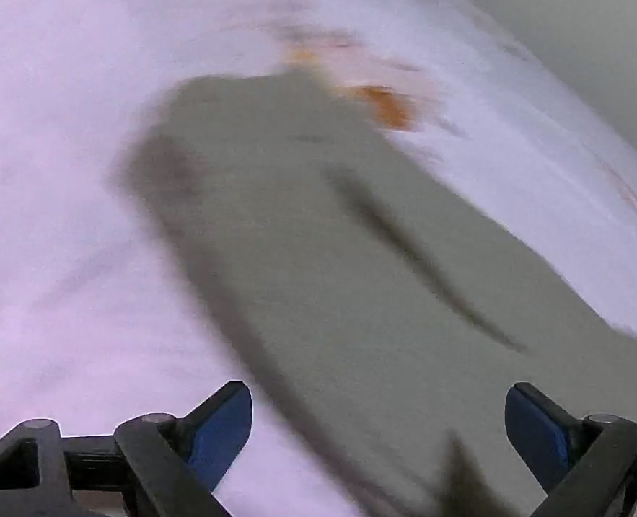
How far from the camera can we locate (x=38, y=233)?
0.182 metres

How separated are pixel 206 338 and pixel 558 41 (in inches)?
69.49

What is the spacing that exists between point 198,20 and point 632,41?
166.7cm

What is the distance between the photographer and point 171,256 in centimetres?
21.2

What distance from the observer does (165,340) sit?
18.4cm

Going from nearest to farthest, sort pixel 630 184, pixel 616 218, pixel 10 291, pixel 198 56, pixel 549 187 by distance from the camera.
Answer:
pixel 10 291
pixel 198 56
pixel 549 187
pixel 616 218
pixel 630 184

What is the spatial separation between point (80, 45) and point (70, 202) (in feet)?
0.398

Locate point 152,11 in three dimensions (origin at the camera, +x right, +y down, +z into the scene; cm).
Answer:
(-11.8, -16.8, 33.3)

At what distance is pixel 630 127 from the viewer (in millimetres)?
1582

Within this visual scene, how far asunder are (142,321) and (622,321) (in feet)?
1.327

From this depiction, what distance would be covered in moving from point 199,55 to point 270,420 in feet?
0.807

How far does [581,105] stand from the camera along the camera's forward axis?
1.091 m

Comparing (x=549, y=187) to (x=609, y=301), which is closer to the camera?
(x=609, y=301)

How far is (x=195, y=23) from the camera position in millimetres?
357

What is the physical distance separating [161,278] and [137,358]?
39 mm

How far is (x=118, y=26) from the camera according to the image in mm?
299

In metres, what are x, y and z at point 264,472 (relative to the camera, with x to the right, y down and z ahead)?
(-0.019, 0.071, 0.170)

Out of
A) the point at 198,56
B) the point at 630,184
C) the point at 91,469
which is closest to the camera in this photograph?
the point at 91,469

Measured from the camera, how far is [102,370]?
0.531 feet

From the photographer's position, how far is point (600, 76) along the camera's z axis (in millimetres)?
1557

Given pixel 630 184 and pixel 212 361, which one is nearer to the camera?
pixel 212 361

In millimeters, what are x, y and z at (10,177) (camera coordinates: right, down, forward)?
(-124, -32, 190)

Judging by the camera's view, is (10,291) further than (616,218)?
No
